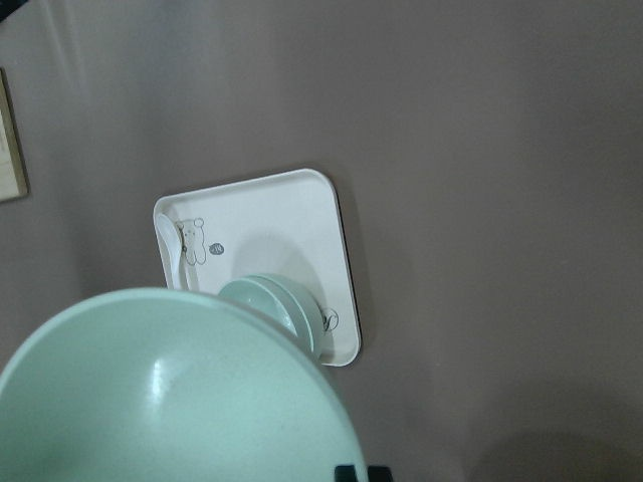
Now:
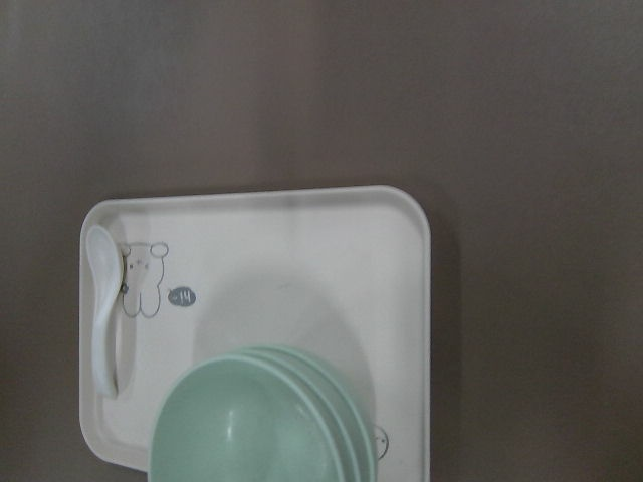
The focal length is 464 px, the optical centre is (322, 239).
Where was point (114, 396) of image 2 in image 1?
hidden
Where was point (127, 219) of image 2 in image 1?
[177, 206]
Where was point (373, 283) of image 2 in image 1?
[313, 227]
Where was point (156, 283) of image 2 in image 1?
[201, 243]
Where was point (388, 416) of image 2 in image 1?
[333, 303]
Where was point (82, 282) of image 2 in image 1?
[161, 248]
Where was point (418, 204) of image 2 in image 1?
[326, 177]
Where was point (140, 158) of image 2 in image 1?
[177, 166]
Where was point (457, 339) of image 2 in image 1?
[360, 254]
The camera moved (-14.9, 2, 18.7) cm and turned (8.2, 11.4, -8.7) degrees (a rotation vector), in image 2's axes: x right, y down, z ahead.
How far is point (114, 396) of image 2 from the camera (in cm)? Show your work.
Same point in image 1: hidden, so can't triangulate
Estimated depth ≈ 40.0 cm
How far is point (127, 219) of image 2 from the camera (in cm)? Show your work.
Same point in image 1: (177, 206)
Lens distortion: small
Corrected for the turn = (177, 206) rotated by (-8.2, -11.4, 8.7) degrees = (71, 242)
Shift in x = 71 − 127 = -56 px
Pixels from centre = 71 − 322 = -251 px
Depth = (focal length × move right − pixels from centre × move ahead) / shift = (464 × (-14.9) − (-251) × 18.7) / (-56) = (-6913.6 − (-4693.7)) / (-56) = -2219.9 / (-56) = 39.6 cm
